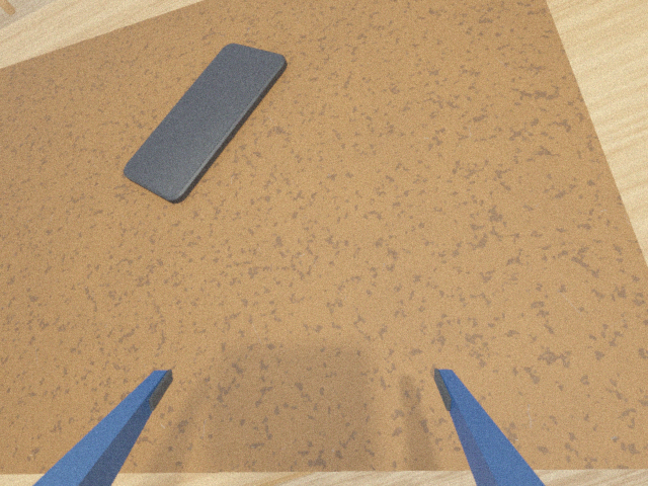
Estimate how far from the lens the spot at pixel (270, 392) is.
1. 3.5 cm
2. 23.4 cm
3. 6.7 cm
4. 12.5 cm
2.
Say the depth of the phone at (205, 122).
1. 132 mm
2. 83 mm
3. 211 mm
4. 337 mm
4.
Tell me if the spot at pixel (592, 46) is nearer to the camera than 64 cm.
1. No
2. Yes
2.
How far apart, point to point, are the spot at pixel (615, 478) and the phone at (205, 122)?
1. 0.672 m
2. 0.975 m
2.
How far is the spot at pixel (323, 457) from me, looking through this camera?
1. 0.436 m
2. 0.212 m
2.
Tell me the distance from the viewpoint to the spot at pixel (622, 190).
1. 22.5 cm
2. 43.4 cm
1.
